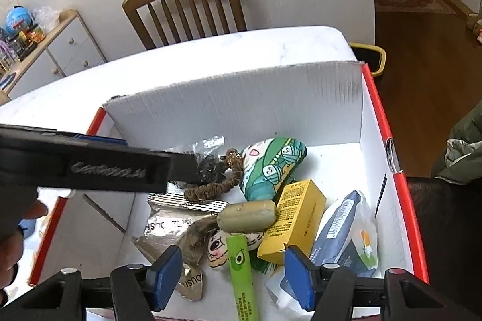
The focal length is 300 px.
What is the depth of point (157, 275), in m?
0.095
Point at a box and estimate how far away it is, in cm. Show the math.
Pixel: (302, 201)
Edges: (279, 264), (312, 181)
Apparent size = sqrt((312 - 279)^2 + (264 - 181)^2) = 89 px
Physical size: about 7.8 cm
Depth = focal length * physical size / apparent size = 300 * 7.8 / 89 = 26.3 cm
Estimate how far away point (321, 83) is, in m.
0.263
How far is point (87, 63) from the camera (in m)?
1.197
